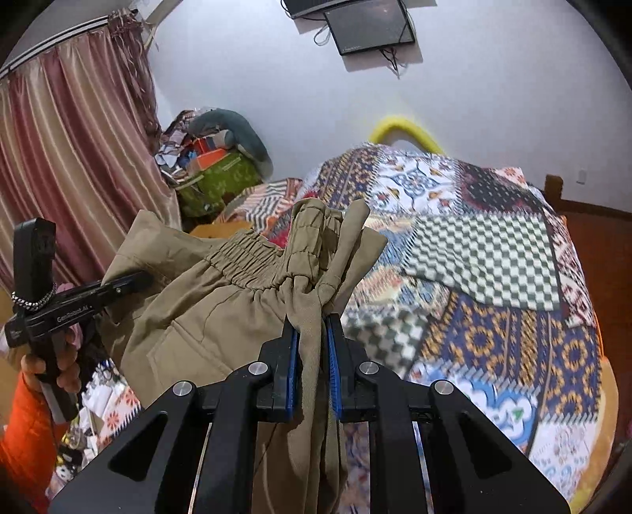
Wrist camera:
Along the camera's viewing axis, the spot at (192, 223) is 1.67 meters out.
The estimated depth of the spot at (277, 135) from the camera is 1.44 meters.
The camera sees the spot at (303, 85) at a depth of 1.14 meters.
